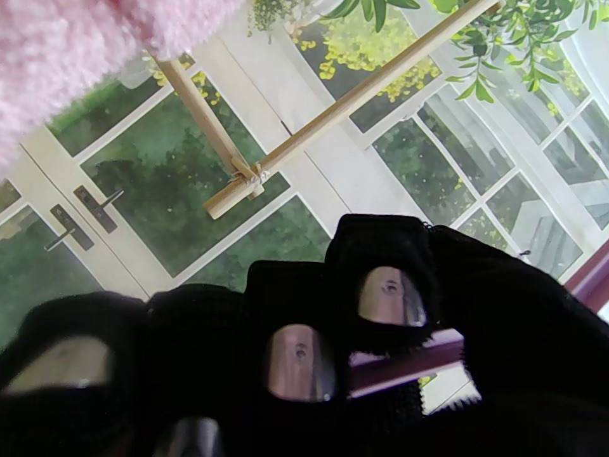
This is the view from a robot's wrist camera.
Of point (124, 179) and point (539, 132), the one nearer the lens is point (124, 179).
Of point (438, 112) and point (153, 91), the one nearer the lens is point (153, 91).
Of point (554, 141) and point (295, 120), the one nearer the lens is point (295, 120).
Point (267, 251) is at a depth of 497 millimetres.
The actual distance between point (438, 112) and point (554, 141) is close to 210 millimetres.
